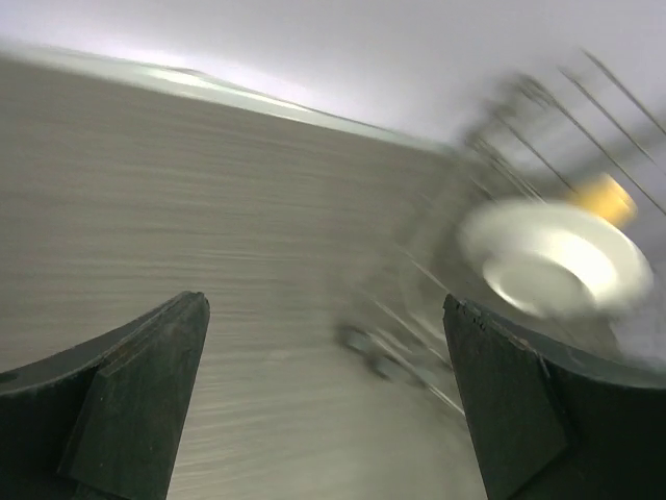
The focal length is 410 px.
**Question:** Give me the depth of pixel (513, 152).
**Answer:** That's 76.4 centimetres.

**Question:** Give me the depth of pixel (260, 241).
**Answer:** That's 49.8 centimetres.

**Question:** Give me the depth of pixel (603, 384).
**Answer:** That's 6.6 centimetres.

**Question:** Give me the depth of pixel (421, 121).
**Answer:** That's 68.7 centimetres.

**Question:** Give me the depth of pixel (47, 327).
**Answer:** That's 36.7 centimetres.

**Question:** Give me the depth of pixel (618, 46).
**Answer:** That's 57.4 centimetres.

